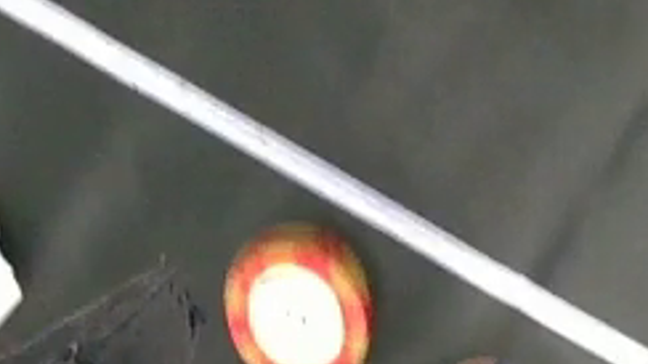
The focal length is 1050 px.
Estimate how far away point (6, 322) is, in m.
0.32
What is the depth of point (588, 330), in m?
0.29
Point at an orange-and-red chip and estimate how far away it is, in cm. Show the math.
Location: (296, 298)
Endpoints: (227, 310), (370, 310)
Apparent span = 370 − 227 = 143 px
Physical span ≈ 4.0 cm
Distance from the camera = focal length × physical span / apparent span = 1050 × 4.0 / 143 = 29.4 cm
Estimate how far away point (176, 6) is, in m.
0.28
